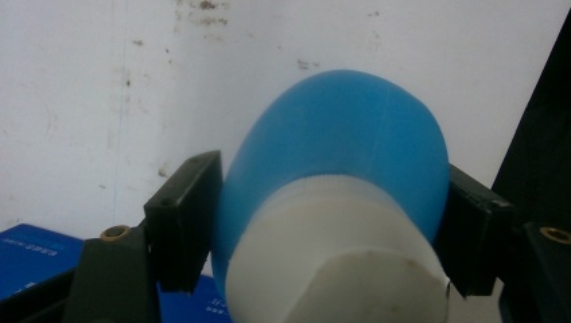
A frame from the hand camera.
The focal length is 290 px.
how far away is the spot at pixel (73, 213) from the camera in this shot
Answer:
10.3 in
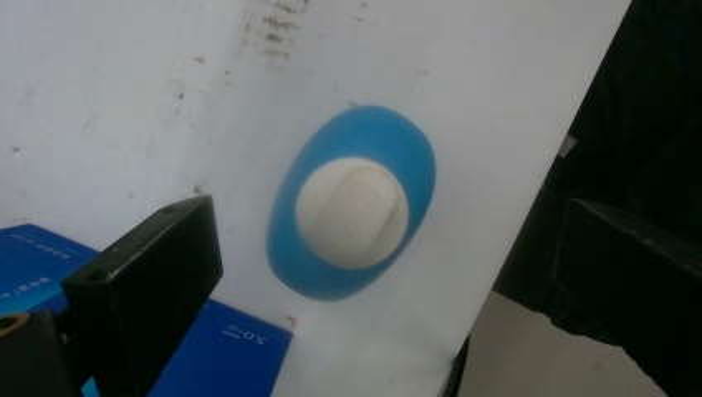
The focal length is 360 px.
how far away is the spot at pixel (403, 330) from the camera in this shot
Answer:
12.2 in
